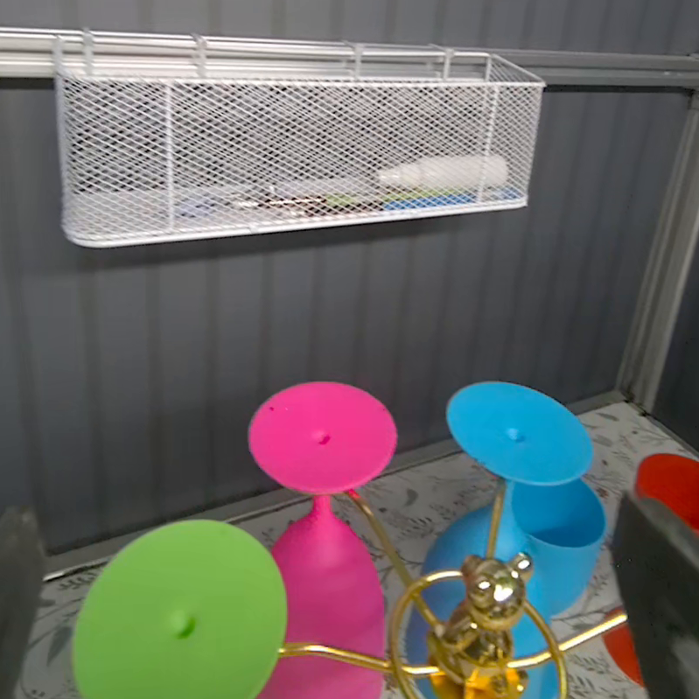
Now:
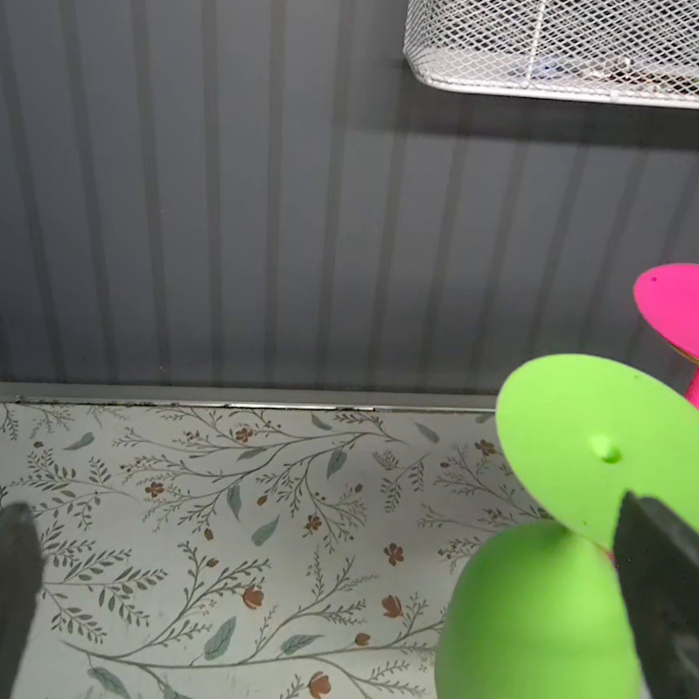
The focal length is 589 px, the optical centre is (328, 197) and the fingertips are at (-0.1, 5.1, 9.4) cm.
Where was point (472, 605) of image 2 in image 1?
out of view
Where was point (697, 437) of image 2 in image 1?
[256, 585]
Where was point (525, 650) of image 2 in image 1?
out of view
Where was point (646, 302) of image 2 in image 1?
[258, 437]
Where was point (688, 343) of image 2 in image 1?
[284, 473]
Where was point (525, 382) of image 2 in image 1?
[118, 569]
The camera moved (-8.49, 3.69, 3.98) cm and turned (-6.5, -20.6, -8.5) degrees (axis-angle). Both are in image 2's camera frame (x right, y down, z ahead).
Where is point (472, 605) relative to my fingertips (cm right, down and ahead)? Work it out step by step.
Same point in image 1: out of view, so can't triangulate
Estimated depth ≈ 24.6 cm
Right of the camera ≈ 6.0 cm
Down from the camera ≈ 16.0 cm
From the fingertips = (right, down, depth) - fingertips = (6.0, 16.0, 24.6) - (-0.1, 5.1, 9.4) = (6.1, 10.9, 15.2) cm
Would the fingertips close on that exact spot? no
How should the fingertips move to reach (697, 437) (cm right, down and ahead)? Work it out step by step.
Same point in image 1: (256, 585)
Lens distortion: small
Without the rotation = (256, 585) rotated by (6.5, 20.6, 8.5) degrees = (419, 498)
Shift in x = 419 - 697 = -278 px
Pixels from centre = 419 - 328 = 91 px
Depth = (focal length × move right - pixels from centre × move ahead) / shift = (589 × (-8.49) - 91 × 3.98) / (-278) = (-5000.61 - 362.18) / (-278) = -5362.79 / (-278) = 19.3 cm
Right of the camera ≈ 12.1 cm
Down from the camera ≈ 7.4 cm
From the fingertips = (right, down, depth) - fingertips = (12.1, 7.4, 19.3) - (-0.1, 5.1, 9.4) = (12.2, 2.3, 9.9) cm
Would the fingertips close on that exact spot? no
